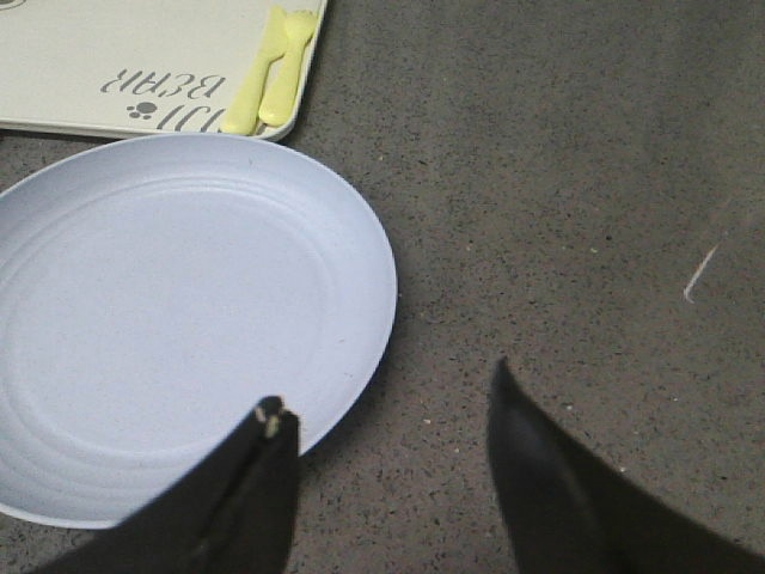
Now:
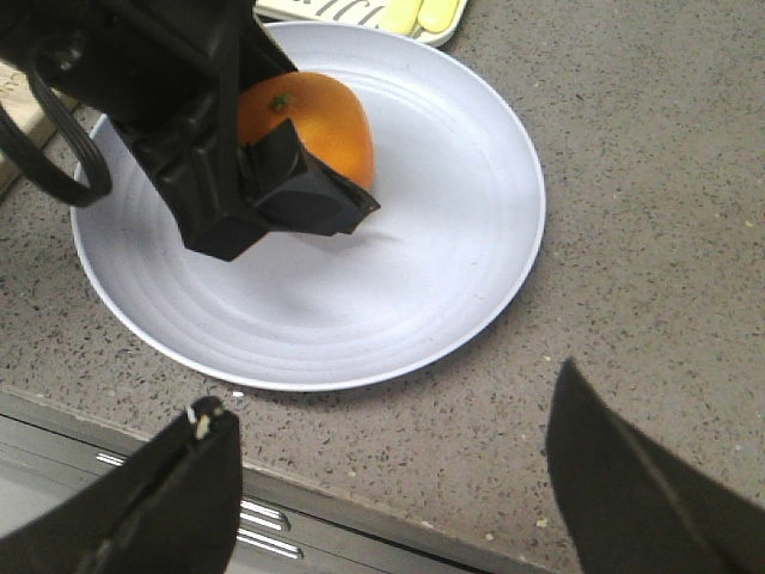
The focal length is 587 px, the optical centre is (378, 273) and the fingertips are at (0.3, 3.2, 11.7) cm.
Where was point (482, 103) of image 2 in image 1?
[328, 186]
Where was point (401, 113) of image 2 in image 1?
[251, 207]
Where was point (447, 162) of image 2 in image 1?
[303, 246]
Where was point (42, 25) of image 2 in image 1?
out of view
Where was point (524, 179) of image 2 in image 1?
[375, 251]
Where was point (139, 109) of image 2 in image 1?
out of view
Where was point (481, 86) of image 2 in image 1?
[324, 172]
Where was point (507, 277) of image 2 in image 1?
[371, 349]
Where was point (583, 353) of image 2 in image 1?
[462, 407]
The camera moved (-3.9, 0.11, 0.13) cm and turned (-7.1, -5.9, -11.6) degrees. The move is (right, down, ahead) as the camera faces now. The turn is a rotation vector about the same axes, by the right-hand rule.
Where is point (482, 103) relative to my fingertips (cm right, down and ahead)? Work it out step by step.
Same point in image 1: (328, 186)
Lens distortion: small
Without the rotation = (328, 186) rotated by (7.1, 5.9, 11.6) degrees = (414, 108)
Disparity in x = 414 − 482 = -68 px
Pixels from centre = 414 − 378 = 36 px
Depth = (focal length × move right − pixels from centre × move ahead) ÷ disparity = (587 × (-3.9) − 36 × 0.13) ÷ (-68) = (-2289.3 − 4.68) ÷ (-68) = -2293.98 ÷ (-68) = 33.7 cm
Right of the camera = (x − centre x) × depth ÷ focal length = (482 − 378) × 33.7 ÷ 587 = 6.0 cm
Down from the camera = (y − centre y) × depth ÷ focal length = (103 − 273) × 33.7 ÷ 587 = -9.8 cm
Offset = (right, down, depth) − fingertips = (6.0, -9.8, 33.7) − (0.3, 3.2, 11.7) = (5.7, -13.0, 22.0) cm
Between the fingers? no
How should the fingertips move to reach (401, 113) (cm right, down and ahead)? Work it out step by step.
Same point in image 1: (251, 207)
Lens distortion: small
Without the rotation = (251, 207) rotated by (7.1, 5.9, 11.6) degrees = (334, 115)
Disparity in x = 334 − 401 = -67 px
Pixels from centre = 334 − 378 = -44 px
Depth = (focal length × move right − pixels from centre × move ahead) ÷ disparity = (587 × (-3.9) − (-44) × 0.13) ÷ (-67) = (-2289.3 − (-5.72)) ÷ (-67) = -2283.58 ÷ (-67) = 34.1 cm
Right of the camera = (x − centre x) × depth ÷ focal length = (401 − 378) × 34.1 ÷ 587 = 1.3 cm
Down from the camera = (y − centre y) × depth ÷ focal length = (113 − 273) × 34.1 ÷ 587 = -9.3 cm
Offset = (right, down, depth) − fingertips = (1.3, -9.3, 34.1) − (0.3, 3.2, 11.7) = (1.0, -12.5, 22.4) cm
Between the fingers? no
